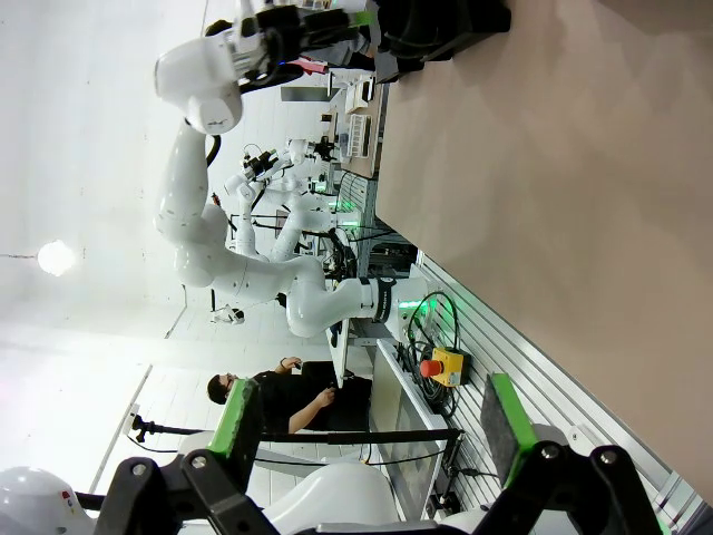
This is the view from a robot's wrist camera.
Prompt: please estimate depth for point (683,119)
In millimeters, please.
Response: 229 millimeters

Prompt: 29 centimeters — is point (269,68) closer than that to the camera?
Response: No

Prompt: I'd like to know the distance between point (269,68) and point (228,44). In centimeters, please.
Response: 7.7 centimeters

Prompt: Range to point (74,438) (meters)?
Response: 2.438 meters

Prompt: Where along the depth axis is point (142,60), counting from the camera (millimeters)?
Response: 4097 millimeters

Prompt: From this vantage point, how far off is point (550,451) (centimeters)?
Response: 9.2 centimeters

